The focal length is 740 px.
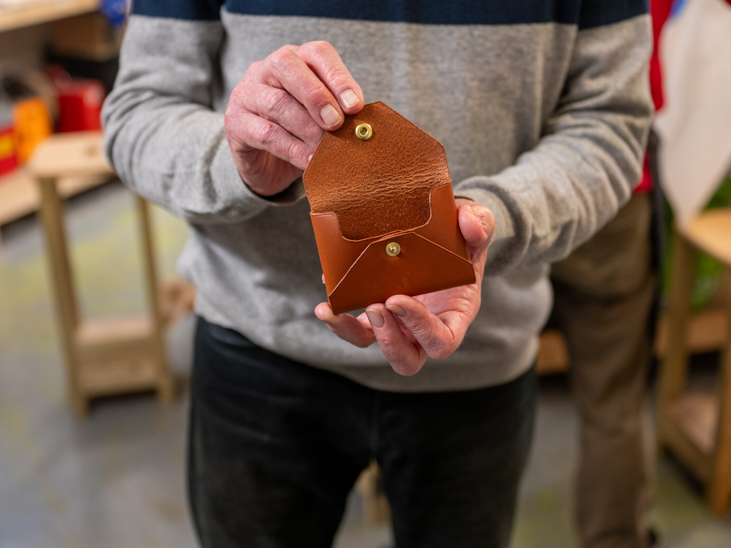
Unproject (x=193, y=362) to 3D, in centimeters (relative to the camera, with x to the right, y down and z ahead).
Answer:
(-21, 11, 92)

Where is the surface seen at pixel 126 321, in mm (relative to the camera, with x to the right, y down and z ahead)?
(-715, 142, 2203)

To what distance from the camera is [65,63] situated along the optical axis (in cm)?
373

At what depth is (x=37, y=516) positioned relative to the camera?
1746 millimetres

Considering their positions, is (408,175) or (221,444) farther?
(221,444)

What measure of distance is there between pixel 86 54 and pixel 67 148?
5.99ft

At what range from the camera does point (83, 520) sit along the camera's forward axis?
1738 mm

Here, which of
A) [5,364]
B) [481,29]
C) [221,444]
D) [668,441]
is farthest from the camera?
[5,364]

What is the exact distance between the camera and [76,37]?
12.0 ft

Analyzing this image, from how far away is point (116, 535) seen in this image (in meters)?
1.70

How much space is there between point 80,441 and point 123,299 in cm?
81

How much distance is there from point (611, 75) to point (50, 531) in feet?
5.17

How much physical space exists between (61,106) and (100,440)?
2.02 meters

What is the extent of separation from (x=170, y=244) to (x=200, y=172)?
2500 millimetres

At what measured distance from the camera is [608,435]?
4.90ft

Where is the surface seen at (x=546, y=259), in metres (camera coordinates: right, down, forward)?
(0.18, -0.01, 0.74)

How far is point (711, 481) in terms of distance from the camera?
170cm

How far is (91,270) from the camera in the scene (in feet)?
9.56

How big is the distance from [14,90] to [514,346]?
3.23 m

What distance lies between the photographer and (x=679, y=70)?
5.23ft

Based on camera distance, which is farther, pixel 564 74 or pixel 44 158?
pixel 44 158

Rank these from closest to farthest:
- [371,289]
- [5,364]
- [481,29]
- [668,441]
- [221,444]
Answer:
[371,289], [481,29], [221,444], [668,441], [5,364]

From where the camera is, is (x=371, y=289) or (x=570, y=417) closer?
(x=371, y=289)
